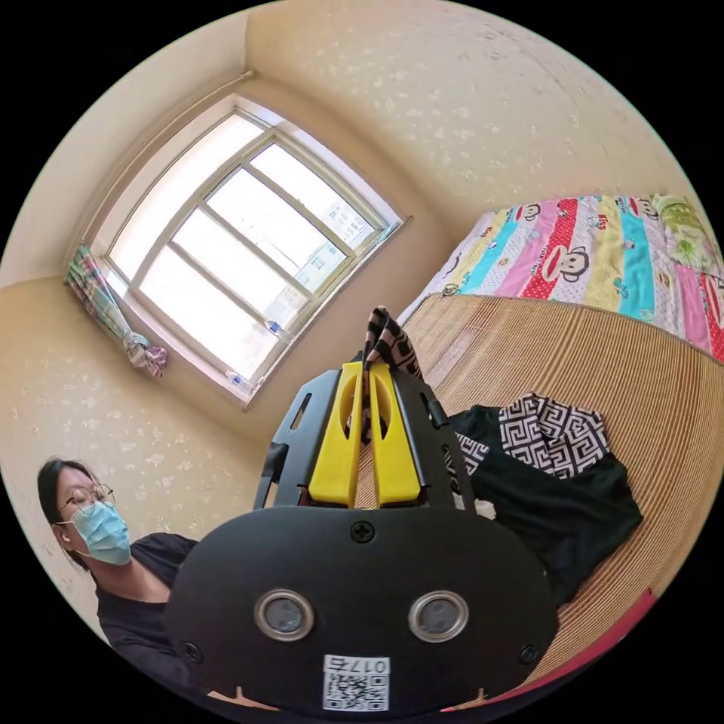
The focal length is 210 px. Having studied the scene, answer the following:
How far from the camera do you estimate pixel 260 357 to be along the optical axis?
1623 mm

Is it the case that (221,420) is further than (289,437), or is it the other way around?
(221,420)

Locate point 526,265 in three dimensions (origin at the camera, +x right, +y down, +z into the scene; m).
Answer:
(0.622, -0.390, 0.582)

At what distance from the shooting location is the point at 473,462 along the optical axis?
0.374 metres

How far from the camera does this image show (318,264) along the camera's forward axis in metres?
1.570

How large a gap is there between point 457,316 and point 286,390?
130.0 centimetres

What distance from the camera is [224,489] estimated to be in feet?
3.467

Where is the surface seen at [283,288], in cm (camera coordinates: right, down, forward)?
(-62.0, -65.4, 154.7)

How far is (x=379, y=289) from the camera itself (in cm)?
149.9

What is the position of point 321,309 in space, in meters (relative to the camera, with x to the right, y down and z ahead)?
(-0.280, -0.435, 1.458)

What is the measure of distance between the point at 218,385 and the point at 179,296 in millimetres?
834

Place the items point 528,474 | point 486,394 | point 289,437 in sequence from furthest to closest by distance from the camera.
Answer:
point 486,394 > point 528,474 > point 289,437

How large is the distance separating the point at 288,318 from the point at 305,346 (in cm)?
32.2

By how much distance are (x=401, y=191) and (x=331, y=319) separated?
1.221 m

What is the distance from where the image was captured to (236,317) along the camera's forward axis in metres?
1.497

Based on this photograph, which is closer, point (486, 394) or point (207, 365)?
point (486, 394)

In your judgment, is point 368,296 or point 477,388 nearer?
point 477,388

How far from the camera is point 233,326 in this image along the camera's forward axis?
1.511m

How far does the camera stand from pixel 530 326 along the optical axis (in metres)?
0.468

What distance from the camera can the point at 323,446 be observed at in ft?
0.238

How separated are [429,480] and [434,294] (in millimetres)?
1089

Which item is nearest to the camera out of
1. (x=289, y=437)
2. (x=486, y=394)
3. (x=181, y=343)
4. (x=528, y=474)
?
(x=289, y=437)

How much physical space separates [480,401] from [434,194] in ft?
5.321
